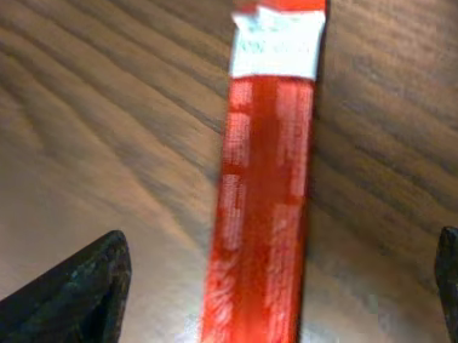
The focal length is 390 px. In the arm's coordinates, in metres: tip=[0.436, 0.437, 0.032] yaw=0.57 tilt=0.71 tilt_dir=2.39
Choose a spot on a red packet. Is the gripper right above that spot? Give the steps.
Red packet: at (258, 241)
Going straight down, the gripper lands at: (293, 259)
Gap right in the image ≈ -0.011 m
Gap up in the image ≈ 0.006 m
Image right, in the arm's axes = (cos(yaw), sin(yaw)) = (cos(0.57), sin(0.57)) = (0.842, 0.540)
Image up, in the arm's axes = (-sin(yaw), cos(yaw)) = (-0.540, 0.842)
Move = gap right * image right + gap up * image up = -0.011 * (0.842, 0.540) + 0.006 * (-0.540, 0.842) = (-0.013, -0.001) m
Target = tip + move = (0.436, 0.437) + (-0.013, -0.001) = (0.423, 0.436) m
Distance to move = sqrt((-0.013)^2 + (-0.001)^2) = 0.013 m
Lined up (within 0.02 m)? 0.013 < 0.02, so yes
